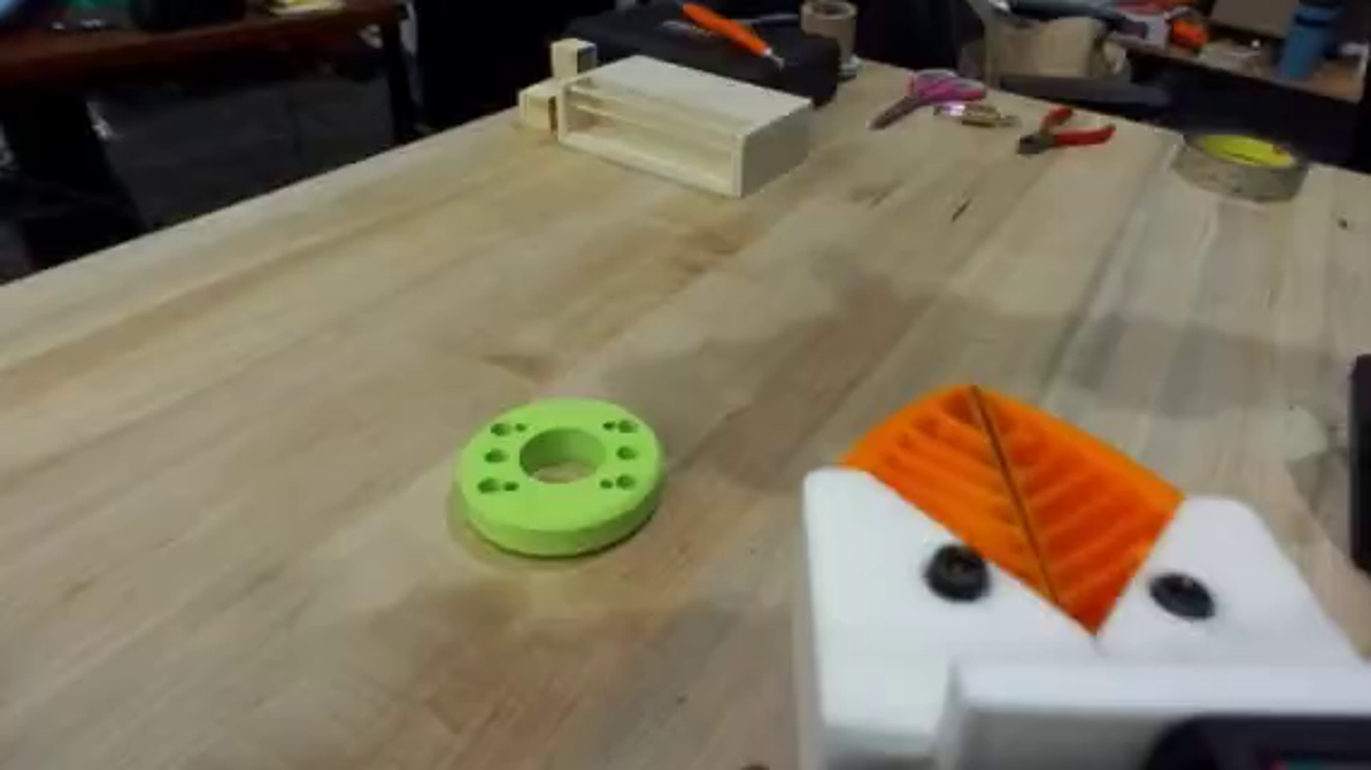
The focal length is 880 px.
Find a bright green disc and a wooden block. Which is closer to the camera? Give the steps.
Bright green disc: at (559, 472), depth: about 40.5 cm
Wooden block: at (708, 131), depth: about 67.2 cm
Depths: 40.5 < 67.2
Answer: bright green disc
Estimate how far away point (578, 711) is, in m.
0.309
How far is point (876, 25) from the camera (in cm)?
167.5
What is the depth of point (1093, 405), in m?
0.485
